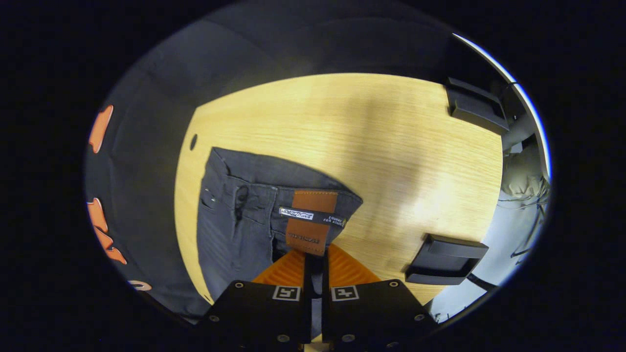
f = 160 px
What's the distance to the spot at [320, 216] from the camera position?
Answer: Roughly 121 mm.
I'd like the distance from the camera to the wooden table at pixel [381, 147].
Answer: Approximately 153 mm.
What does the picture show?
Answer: A wide-angle view of a gripper over a light wooden table with a pair of dark folded trousers and two black holders on it.
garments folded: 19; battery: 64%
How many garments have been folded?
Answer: 19 garments have been folded.
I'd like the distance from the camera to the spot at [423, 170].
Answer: 131 mm.
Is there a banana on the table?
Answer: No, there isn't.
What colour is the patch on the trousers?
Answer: Brown
